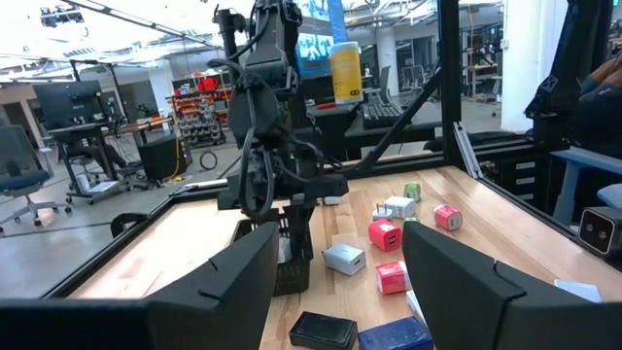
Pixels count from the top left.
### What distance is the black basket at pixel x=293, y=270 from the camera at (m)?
Roughly 0.391 meters from the viewpoint.

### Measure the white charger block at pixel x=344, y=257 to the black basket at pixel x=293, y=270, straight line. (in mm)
Roughly 74 millimeters.

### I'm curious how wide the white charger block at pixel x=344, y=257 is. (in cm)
Somewhere near 3.6 centimeters.

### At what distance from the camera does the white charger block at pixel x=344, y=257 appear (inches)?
Maybe 16.5 inches.

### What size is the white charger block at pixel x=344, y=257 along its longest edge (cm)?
Maybe 5.7 centimeters.

